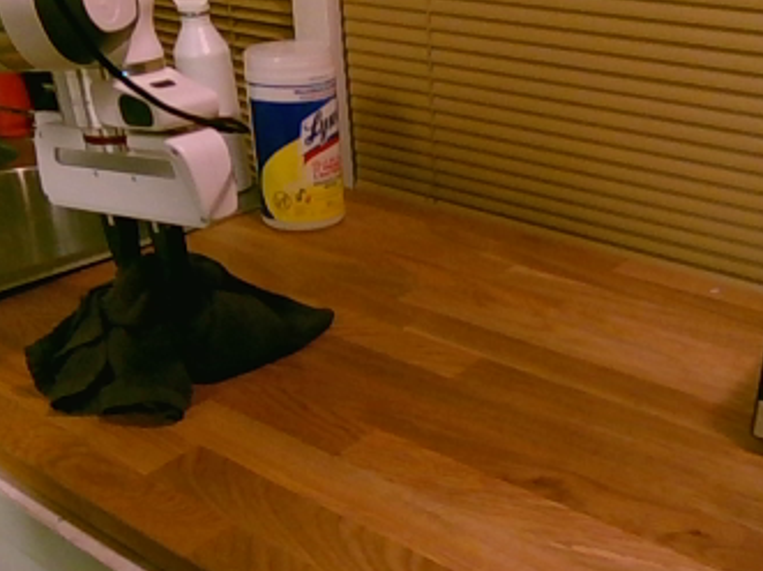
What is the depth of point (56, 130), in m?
0.766
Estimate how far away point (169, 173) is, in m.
0.723
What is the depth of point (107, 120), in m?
0.704
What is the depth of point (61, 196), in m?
0.801
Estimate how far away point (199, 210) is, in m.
0.722
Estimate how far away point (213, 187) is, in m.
0.722
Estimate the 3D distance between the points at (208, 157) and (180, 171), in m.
0.024
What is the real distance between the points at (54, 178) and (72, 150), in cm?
3.9
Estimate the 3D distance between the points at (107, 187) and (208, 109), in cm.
12.2
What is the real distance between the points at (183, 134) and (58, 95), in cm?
10.6
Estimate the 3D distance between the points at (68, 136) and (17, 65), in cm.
14.1
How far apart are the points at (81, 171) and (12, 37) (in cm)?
18.3
